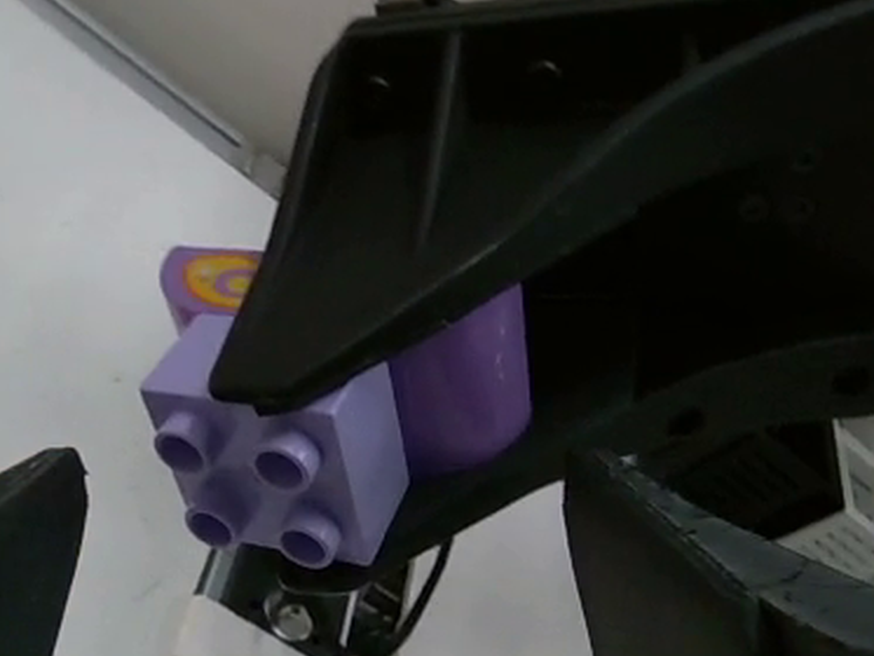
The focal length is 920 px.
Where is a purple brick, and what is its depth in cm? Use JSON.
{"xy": [308, 483], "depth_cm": 12.7}
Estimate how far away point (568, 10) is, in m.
0.153
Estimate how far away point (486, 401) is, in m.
0.148
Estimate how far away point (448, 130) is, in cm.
15.0
